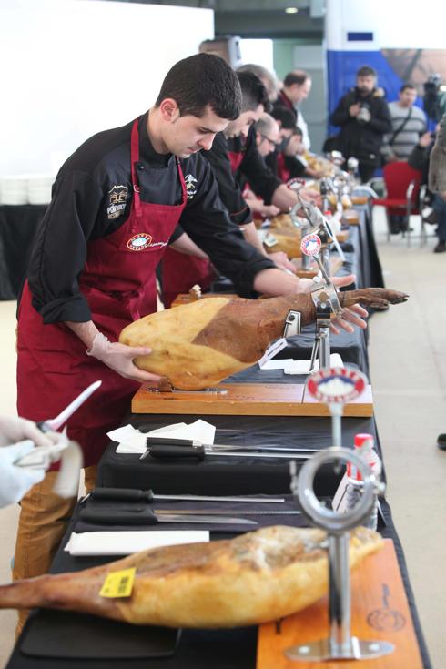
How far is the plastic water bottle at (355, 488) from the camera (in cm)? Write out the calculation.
Edge pixels: (372, 437), (365, 526)
Real size parallel to the image plane ≈ 16.0 cm
Size in pixels = √((372 - 365)² + (526 - 437)²) = 89 px
Focal length ≈ 860 px
Distance from the camera = focal length · real size / size in pixels = 860 · 16.0 / 89 = 154.6 cm
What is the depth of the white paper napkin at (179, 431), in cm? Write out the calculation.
Edge pixels: (109, 439), (215, 431)
Real size parallel to the image plane ≈ 24.2 cm
Size in pixels = √((215 - 109)² + (439 - 431)²) = 106 px
Distance from the camera = focal length · real size / size in pixels = 860 · 24.2 / 106 = 196.3 cm
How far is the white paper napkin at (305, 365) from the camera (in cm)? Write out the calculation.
Edge pixels: (283, 370), (342, 360)
Real size parallel to the image plane ≈ 16.6 cm
Size in pixels = √((342 - 283)² + (370 - 360)²) = 60 px
Distance from the camera = focal length · real size / size in pixels = 860 · 16.6 / 60 = 237.9 cm
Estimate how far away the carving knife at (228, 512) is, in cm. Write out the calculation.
Edge pixels: (154, 511), (301, 513)
Real size parallel to the image plane ≈ 27.3 cm
Size in pixels = √((301 - 154)² + (513 - 511)²) = 147 px
Distance from the camera = focal length · real size / size in pixels = 860 · 27.3 / 147 = 159.7 cm
